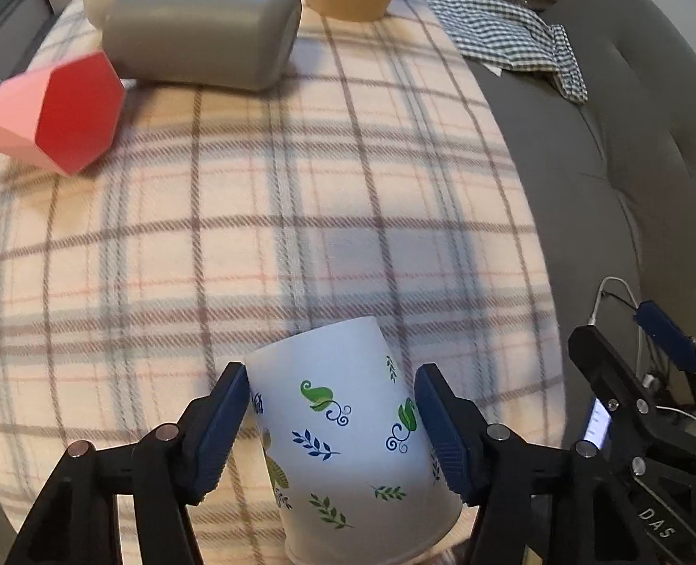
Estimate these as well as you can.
how far away is the point at column 596, row 181 from the camera in this shot
Measure in cm.
55
Can you tell how far the point at column 599, row 358 is from the camera? Measure in cm.
10
How much is the distance from the point at column 224, row 388 to the point at column 530, row 312? Measure in cm.
18
How far is the point at column 224, row 388 from me, looking through this camera? Measure in cm.
9
Which of these two is further from the camera: the point at column 253, row 178, the point at column 272, row 376?
point at column 253, row 178
Based on this photo, what's the distance between the point at column 272, row 376 and the point at column 596, row 181? Measure in cm.
80
